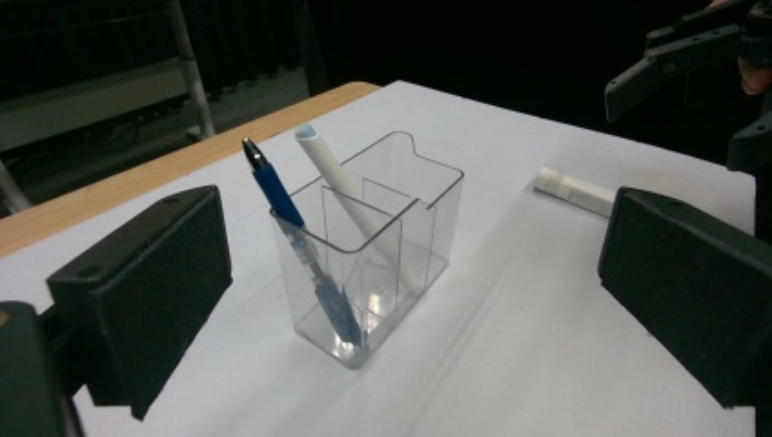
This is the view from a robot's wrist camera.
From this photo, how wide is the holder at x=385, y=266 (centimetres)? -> about 14.8 centimetres
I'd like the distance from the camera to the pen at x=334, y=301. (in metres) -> about 0.223 metres
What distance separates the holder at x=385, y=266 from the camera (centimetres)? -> about 22.2 centimetres
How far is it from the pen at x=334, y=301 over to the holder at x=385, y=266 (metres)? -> about 0.035 metres
